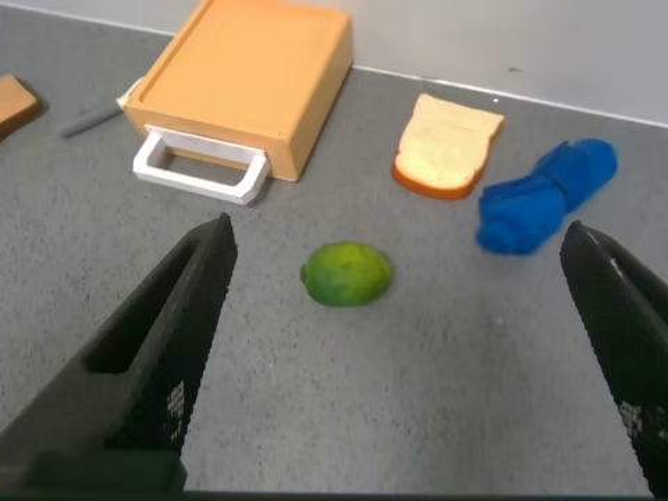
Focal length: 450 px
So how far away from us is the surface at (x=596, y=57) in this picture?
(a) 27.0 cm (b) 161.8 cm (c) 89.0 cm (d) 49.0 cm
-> d
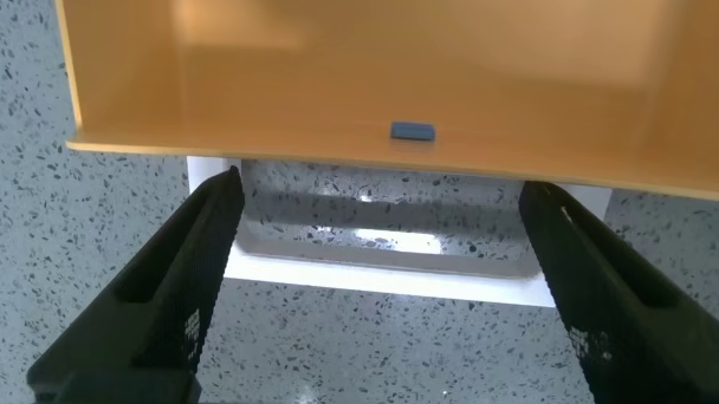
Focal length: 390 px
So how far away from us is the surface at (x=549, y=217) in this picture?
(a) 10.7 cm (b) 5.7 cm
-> a
